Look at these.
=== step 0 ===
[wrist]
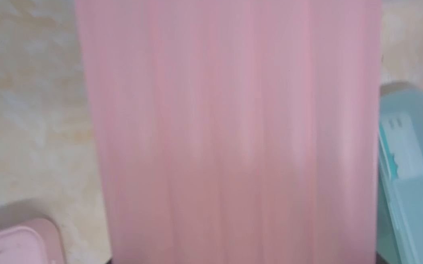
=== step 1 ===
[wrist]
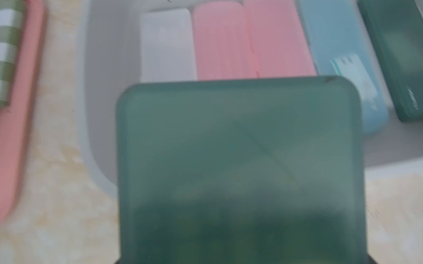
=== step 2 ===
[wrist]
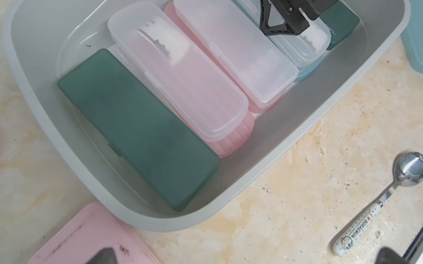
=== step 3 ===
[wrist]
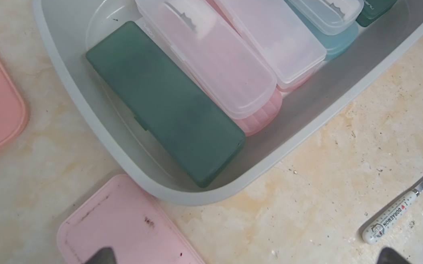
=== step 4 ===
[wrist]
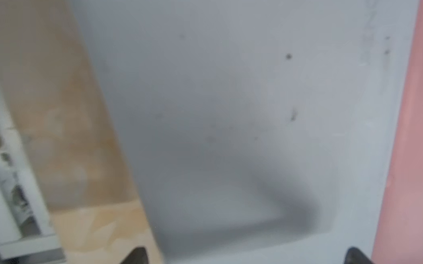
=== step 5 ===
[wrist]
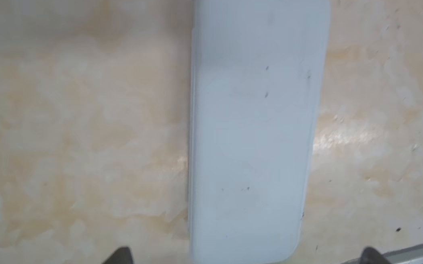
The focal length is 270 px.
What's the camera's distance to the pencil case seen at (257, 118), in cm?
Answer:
18.4
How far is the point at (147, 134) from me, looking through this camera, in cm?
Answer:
20.9
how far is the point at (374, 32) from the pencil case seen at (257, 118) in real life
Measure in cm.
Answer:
12.1
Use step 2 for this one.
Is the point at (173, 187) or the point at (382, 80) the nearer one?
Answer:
point at (173, 187)
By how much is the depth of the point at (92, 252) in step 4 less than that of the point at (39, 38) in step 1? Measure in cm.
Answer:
25.4
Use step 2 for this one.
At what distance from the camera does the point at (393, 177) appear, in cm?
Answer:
34.6
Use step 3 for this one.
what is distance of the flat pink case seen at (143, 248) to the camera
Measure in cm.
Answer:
28.1
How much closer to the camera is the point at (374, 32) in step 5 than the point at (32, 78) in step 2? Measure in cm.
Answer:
8.9
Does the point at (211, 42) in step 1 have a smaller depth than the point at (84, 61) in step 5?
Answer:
no
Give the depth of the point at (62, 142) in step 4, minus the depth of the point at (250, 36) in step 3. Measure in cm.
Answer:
-21.1
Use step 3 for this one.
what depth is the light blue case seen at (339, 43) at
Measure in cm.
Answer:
33.4
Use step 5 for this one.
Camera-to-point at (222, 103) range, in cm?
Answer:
17.7
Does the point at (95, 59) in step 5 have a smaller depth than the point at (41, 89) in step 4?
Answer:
no
